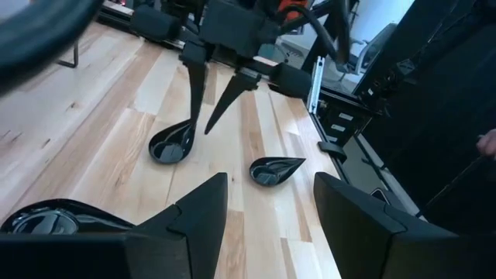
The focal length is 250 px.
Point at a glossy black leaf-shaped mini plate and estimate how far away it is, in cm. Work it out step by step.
Pixel: (271, 169)
Edges: (249, 172), (293, 172)
Span in the image = 293 − 249 = 44 px
True span ≈ 6.5 cm
Distance from the camera = focal length × true span ÷ span in the image = 250 × 6.5 ÷ 44 = 36.9 cm
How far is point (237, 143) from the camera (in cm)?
40.2
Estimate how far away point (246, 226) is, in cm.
28.4
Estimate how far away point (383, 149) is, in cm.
262.9
